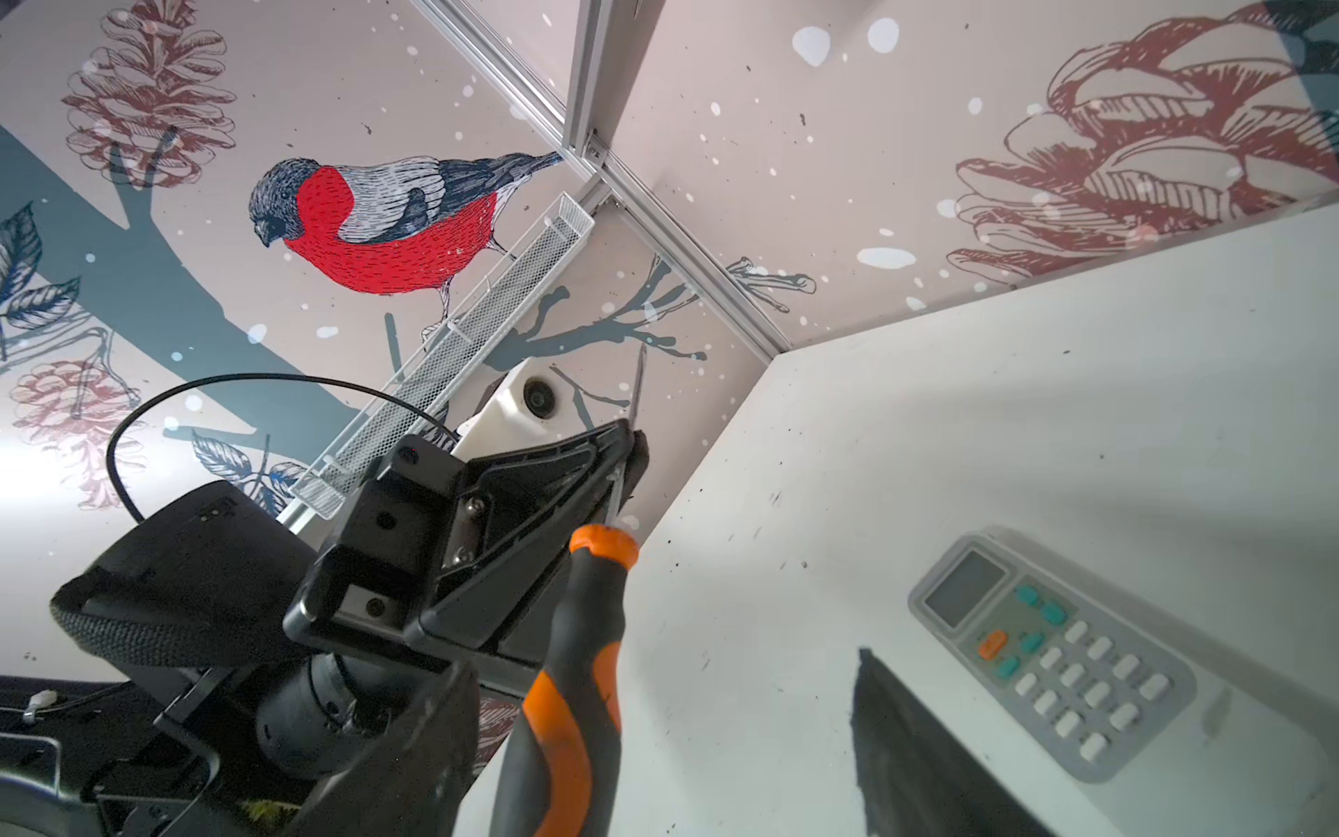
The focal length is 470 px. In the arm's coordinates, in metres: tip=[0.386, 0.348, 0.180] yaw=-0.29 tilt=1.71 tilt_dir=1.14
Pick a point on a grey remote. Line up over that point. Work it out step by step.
Grey remote: pixel (1050, 653)
Spot straight below the gripper: below the image
Offset right in the image ≈ 0.067 m
Offset up in the image ≈ 0.074 m
Image right, in the arm's axes = (cos(yaw), sin(yaw)) = (cos(-0.29), sin(-0.29)) = (0.958, -0.286)
Image up, in the arm's axes = (-sin(yaw), cos(yaw)) = (0.286, 0.958)
Move = offset right × image right + offset up × image up = 0.067 × (0.958, -0.286) + 0.074 × (0.286, 0.958) = (0.085, 0.052) m
Target = tip + move = (0.386, 0.348) + (0.085, 0.052) = (0.471, 0.400) m
Length of the move = √(0.085² + 0.052²) = 0.100 m
Lined up already (within 0.02 m)? 0.100 ≥ 0.02, so no
